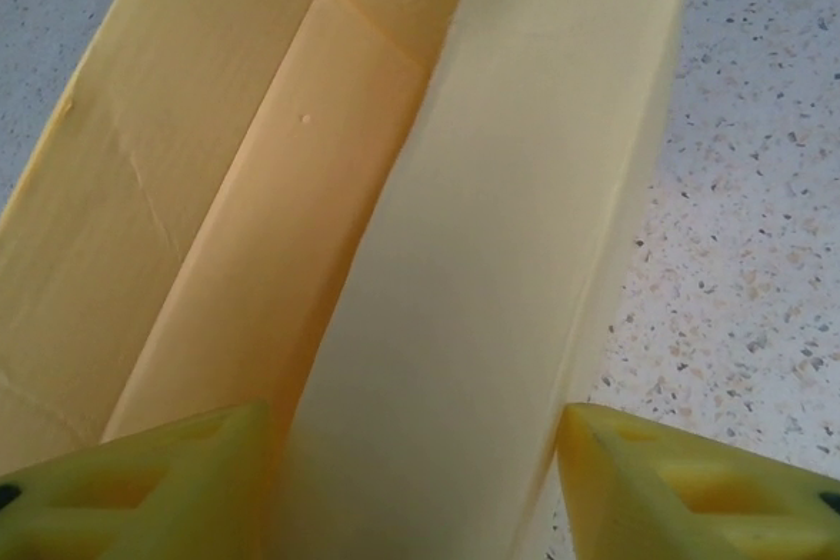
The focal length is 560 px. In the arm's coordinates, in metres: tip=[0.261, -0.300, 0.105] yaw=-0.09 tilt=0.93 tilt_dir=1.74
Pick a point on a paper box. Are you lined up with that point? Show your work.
Paper box: pixel (522, 172)
Spot straight below the gripper: (414, 432)
Gap right in the picture: about 0.022 m
Gap up in the picture: about 0.041 m
Picture right, in the arm's axes = (cos(yaw), sin(yaw)) = (cos(-0.09), sin(-0.09)) = (0.996, -0.090)
Picture up, in the arm's axes = (-sin(yaw), cos(yaw)) = (0.090, 0.996)
Move = gap right * picture right + gap up * picture up = 0.022 * (0.996, -0.090) + 0.041 * (0.090, 0.996) = (0.026, 0.039) m
Target = tip + move = (0.261, -0.300) + (0.026, 0.039) = (0.287, -0.261) m
Distance to move = sqrt(0.026^2 + 0.039^2) = 0.047 m
Lined up (within 0.02 m)? 0.047 >= 0.02, so no
